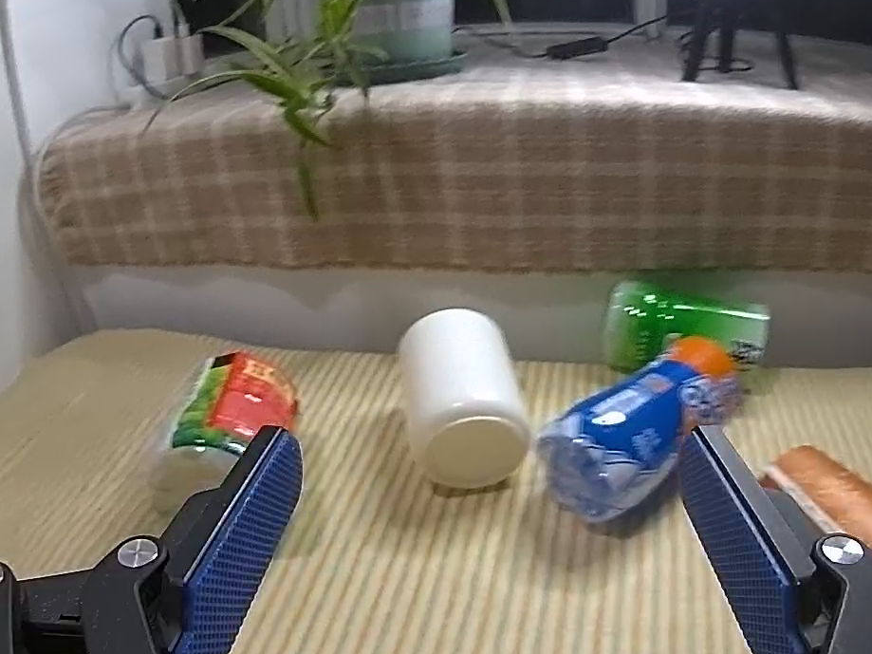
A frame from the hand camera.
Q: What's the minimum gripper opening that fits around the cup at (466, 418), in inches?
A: I'd estimate 2.5 in.
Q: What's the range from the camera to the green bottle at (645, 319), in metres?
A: Estimated at 0.397 m.
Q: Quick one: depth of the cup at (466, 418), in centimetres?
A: Roughly 29.8 cm.
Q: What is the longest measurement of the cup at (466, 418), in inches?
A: Estimated 4.4 in.
